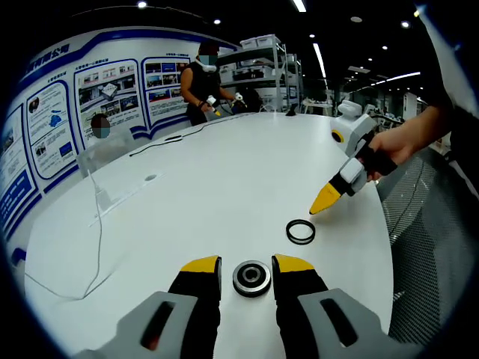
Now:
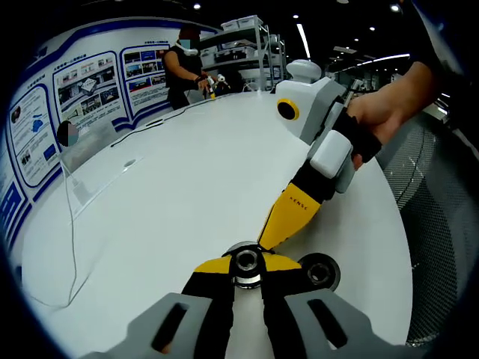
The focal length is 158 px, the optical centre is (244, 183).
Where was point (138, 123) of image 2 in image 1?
[156, 134]
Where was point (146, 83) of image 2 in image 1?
[165, 95]
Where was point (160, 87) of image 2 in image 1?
[179, 100]
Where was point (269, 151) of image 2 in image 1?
[281, 179]
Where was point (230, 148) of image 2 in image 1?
[247, 174]
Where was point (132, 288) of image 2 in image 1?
[155, 290]
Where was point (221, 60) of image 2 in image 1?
[240, 78]
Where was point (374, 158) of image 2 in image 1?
[377, 187]
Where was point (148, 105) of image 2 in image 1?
[166, 117]
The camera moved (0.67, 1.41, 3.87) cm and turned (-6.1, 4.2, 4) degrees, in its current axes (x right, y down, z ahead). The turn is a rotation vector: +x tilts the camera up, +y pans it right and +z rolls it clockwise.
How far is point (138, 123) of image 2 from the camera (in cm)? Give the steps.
Same point in image 1: (156, 134)
Lens distortion: too large to triangulate
Depth ≈ 182.1 cm
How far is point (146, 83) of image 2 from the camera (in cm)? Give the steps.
Same point in image 1: (165, 95)
Lens distortion: too large to triangulate
Depth ≈ 165.6 cm
